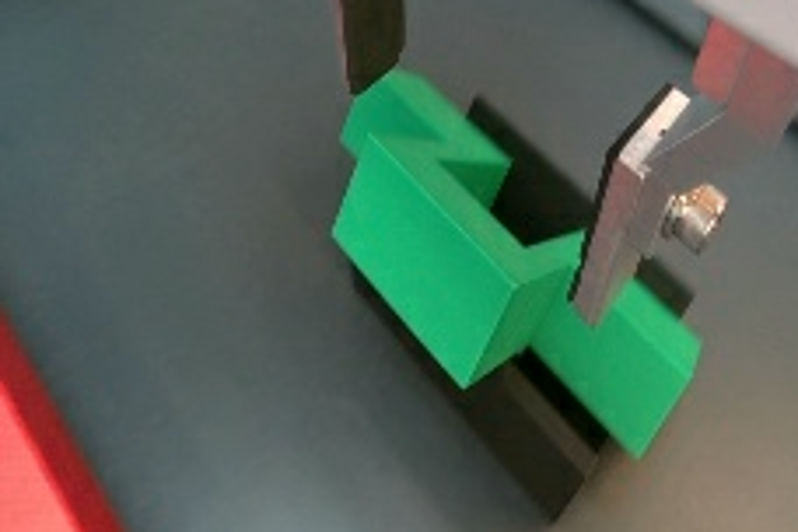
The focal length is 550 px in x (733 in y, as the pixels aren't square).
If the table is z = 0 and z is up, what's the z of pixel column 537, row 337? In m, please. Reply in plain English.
It's 0.039 m up.

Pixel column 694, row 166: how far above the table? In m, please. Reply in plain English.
It's 0.151 m up.

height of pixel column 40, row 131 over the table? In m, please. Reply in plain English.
Its height is 0.000 m.

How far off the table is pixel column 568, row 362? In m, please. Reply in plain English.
It's 0.041 m up.

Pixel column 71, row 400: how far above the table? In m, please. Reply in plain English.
Its height is 0.000 m.

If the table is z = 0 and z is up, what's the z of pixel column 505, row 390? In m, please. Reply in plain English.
Its height is 0.048 m.

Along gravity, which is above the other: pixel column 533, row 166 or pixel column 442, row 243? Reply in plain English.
It's pixel column 442, row 243.

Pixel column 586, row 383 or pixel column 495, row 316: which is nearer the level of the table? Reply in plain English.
Pixel column 586, row 383 is lower.

